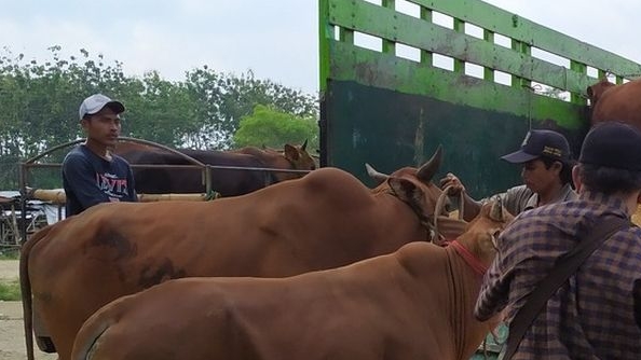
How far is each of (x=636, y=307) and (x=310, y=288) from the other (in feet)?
4.78

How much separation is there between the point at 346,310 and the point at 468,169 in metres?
3.59

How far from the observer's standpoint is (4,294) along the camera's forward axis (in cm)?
1445

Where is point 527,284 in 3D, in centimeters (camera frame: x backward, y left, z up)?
(-214, -51, -26)

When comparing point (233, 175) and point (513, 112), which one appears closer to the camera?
point (513, 112)

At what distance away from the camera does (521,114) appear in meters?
7.13

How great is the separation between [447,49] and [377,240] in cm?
242

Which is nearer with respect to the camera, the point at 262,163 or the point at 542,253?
the point at 542,253

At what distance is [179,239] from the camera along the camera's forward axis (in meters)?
4.42

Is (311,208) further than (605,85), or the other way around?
(605,85)

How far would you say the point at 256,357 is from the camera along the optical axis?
115 inches

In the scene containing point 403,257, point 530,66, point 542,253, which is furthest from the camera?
point 530,66

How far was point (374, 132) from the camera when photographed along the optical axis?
5833 mm

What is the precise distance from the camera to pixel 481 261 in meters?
3.42

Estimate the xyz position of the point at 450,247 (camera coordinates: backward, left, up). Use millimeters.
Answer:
(-3500, -523, -271)

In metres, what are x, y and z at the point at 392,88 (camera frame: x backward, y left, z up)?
(-5.94, -0.49, 0.61)

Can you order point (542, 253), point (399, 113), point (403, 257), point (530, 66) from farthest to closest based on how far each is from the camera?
point (530, 66), point (399, 113), point (403, 257), point (542, 253)

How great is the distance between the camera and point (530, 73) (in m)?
7.37

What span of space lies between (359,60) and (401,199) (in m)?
1.42

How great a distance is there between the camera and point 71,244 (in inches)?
175

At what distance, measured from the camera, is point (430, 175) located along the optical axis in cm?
464

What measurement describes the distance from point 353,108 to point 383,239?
1450mm

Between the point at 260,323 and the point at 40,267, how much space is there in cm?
190
